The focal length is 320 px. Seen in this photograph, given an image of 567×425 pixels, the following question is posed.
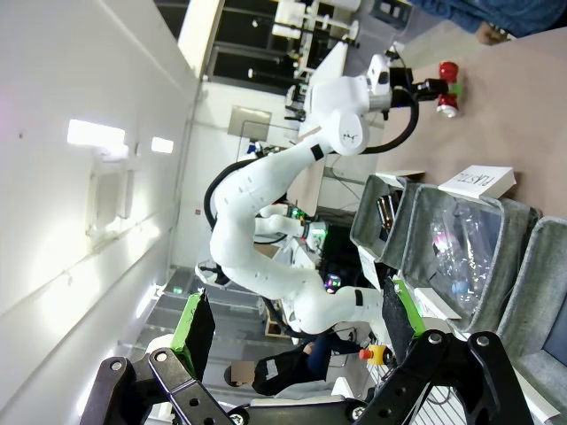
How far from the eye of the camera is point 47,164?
5.545ft

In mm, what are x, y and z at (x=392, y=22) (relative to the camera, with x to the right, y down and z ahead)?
(1064, -1899, 2604)

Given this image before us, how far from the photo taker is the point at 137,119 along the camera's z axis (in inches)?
123.42

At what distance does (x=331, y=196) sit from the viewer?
295.1cm

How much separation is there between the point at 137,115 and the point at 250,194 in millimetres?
3050

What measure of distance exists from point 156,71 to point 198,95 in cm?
213.6

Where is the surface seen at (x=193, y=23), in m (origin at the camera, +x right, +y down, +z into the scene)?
(-1.557, -3.388, 4.755)

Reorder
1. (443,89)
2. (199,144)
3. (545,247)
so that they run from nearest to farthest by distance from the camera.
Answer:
(545,247) < (443,89) < (199,144)

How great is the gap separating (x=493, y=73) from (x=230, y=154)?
17.135ft

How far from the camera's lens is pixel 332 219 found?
215.7cm

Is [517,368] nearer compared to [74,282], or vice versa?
[517,368]

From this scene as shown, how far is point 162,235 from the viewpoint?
482.9cm

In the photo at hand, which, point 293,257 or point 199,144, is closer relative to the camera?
point 293,257

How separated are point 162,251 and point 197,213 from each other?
0.942m

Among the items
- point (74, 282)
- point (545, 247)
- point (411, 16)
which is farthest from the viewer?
point (411, 16)

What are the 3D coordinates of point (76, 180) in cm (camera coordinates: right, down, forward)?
(-159.3, -29.5, 212.8)

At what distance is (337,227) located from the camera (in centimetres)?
194.5

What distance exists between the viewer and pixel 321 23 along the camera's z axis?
4342 mm

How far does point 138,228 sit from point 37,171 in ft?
6.816

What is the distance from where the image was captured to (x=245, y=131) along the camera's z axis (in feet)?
18.107

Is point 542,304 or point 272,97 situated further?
point 272,97

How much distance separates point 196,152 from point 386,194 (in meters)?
4.947

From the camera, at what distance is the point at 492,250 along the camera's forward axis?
1.615 ft
